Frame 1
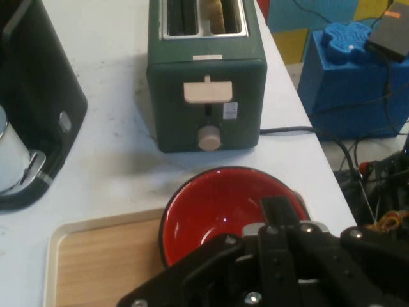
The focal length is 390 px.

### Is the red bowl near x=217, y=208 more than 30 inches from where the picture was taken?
no

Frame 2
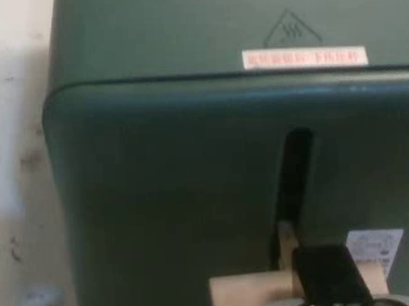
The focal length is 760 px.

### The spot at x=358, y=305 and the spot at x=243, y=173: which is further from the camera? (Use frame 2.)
spot at x=243, y=173

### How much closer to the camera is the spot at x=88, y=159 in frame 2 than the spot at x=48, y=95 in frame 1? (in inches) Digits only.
11.0

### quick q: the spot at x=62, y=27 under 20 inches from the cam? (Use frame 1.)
no

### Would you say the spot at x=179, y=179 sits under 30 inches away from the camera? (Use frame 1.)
yes

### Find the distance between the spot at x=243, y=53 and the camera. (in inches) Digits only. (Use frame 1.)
15.9

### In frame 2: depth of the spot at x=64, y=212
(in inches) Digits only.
8.3

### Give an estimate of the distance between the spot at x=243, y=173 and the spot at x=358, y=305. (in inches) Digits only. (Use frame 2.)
2.3

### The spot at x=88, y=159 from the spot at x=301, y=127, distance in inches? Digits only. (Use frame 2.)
2.1

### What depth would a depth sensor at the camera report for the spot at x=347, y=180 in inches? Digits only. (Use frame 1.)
34.1

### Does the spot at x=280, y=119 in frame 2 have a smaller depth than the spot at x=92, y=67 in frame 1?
yes

